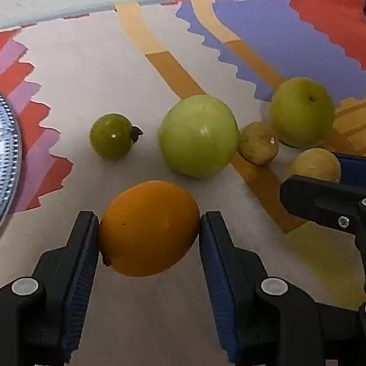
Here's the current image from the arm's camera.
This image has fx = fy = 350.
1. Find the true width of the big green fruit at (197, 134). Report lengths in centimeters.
roughly 4.9 cm
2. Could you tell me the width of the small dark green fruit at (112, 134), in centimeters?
roughly 2.8 cm
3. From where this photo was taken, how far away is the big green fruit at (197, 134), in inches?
roughly 7.7 in
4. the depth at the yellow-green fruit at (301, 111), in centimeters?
roughly 21.9 cm
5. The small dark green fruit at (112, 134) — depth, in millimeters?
roughly 209 mm
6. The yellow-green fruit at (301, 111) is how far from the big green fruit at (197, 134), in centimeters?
roughly 7.9 cm
